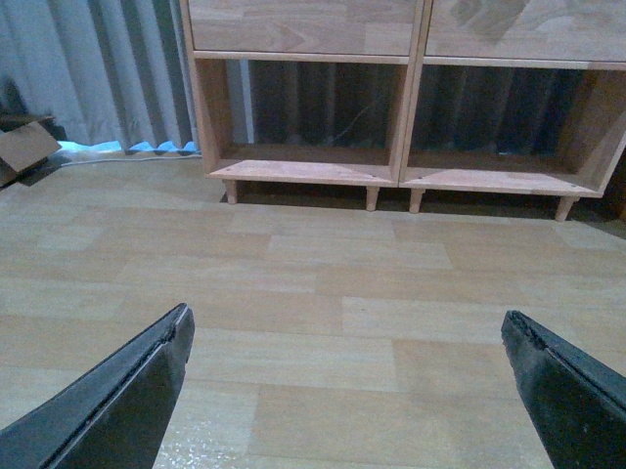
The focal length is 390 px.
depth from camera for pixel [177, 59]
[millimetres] 1460
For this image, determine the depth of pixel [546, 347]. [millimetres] 84
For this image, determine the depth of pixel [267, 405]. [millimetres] 658
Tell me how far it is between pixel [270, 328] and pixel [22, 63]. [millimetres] 1460
